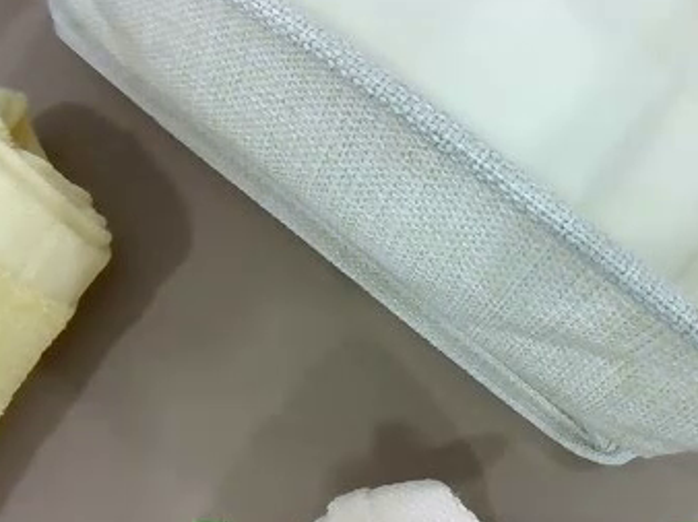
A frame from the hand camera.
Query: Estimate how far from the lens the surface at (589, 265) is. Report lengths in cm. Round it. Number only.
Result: 14
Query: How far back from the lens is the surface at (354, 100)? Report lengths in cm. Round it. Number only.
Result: 15
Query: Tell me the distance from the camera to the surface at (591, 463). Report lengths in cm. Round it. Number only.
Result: 24
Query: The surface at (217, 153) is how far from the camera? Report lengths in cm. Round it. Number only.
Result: 25
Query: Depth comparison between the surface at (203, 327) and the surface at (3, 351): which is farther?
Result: surface at (203, 327)
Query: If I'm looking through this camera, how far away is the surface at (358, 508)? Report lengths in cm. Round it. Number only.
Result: 19
